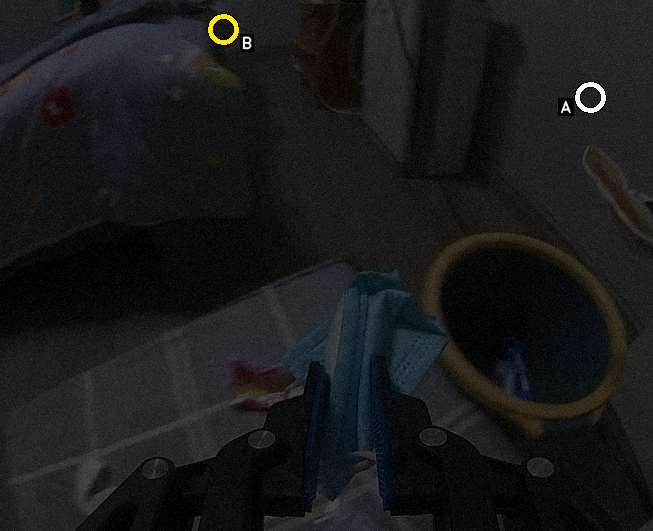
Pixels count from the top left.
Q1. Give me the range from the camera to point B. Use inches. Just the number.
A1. 36.3

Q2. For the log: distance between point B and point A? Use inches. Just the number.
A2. 41.9

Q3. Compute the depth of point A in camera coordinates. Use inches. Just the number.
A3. 21.3

